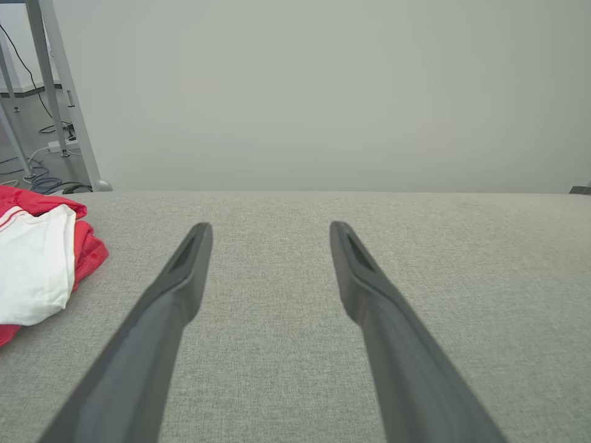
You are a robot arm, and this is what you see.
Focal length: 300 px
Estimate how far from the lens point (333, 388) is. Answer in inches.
approximately 9 inches
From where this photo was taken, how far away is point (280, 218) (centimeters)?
approximately 39 centimeters
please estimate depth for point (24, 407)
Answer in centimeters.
approximately 18 centimeters
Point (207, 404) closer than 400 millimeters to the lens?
yes
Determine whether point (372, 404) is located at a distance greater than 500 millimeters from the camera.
no
